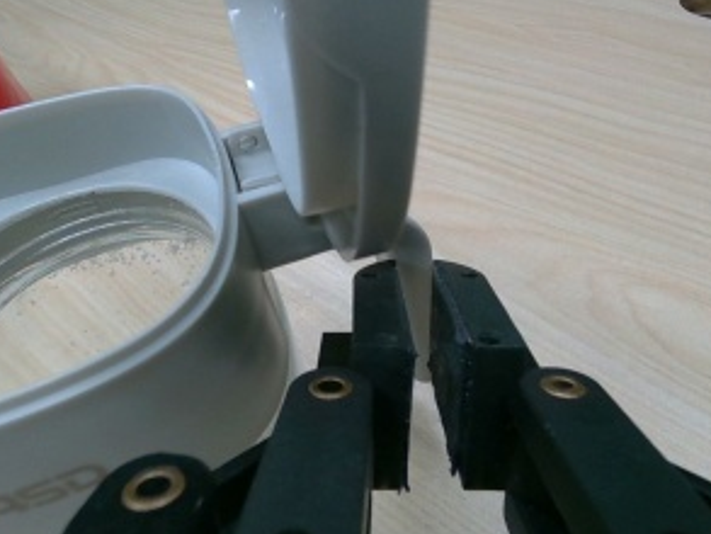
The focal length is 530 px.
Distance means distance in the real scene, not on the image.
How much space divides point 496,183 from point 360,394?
0.606 ft

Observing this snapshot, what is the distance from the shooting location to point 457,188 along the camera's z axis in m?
0.235

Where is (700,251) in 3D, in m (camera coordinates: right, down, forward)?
(0.131, -0.006, 0.196)

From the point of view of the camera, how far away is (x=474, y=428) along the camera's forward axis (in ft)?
0.255

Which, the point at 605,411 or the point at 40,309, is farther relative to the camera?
the point at 40,309

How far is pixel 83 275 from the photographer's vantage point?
22.3 centimetres

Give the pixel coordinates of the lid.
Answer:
(333, 91)

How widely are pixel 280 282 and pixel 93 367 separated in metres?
0.134

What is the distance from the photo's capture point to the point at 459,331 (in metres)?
0.080

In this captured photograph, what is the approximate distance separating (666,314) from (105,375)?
0.580ft

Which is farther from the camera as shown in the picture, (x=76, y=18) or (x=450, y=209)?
(x=76, y=18)

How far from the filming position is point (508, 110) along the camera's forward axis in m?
0.271

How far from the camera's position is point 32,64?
370 millimetres

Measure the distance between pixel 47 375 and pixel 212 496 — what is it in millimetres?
163

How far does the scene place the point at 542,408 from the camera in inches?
2.60

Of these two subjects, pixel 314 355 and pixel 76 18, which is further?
pixel 76 18

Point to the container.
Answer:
(37, 282)

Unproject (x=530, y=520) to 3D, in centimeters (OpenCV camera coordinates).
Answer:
(2.3, 3.4, 6.9)

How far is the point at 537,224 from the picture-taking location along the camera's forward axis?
21.5 cm
